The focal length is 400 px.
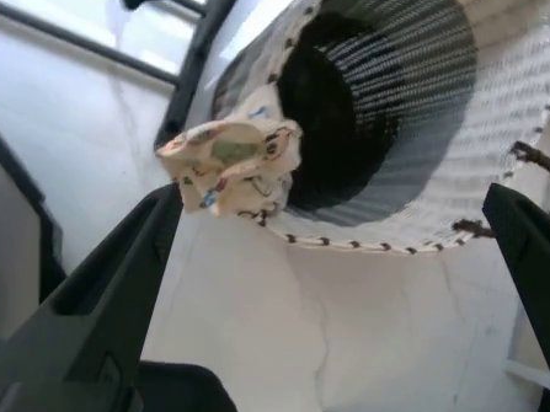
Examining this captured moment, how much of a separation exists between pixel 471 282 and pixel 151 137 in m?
0.869

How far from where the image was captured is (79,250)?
2.332ft

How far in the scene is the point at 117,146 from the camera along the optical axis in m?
0.715

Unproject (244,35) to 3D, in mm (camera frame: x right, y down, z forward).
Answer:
(-59, -336, 788)

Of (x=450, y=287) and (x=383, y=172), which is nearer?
(x=383, y=172)

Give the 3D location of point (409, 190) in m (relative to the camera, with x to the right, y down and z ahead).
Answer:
(0.211, -0.025, 0.614)

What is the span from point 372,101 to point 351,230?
40.8 centimetres

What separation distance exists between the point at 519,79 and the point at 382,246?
355 mm

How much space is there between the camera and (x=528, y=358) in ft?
3.483

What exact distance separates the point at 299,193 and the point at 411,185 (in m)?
0.214

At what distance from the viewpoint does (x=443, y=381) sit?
3.344 ft

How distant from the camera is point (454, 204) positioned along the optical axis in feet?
1.665

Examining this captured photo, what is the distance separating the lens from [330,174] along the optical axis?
805 millimetres

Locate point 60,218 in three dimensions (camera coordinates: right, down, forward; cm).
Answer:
(-35.9, 2.1, 69.6)

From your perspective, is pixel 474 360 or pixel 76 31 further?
pixel 474 360

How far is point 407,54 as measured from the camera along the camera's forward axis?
71.2cm

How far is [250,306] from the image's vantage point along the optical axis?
32.67 inches

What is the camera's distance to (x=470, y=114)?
605mm

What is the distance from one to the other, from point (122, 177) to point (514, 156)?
61.6cm

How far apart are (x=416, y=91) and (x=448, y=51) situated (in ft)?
0.296

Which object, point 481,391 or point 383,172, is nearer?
point 383,172
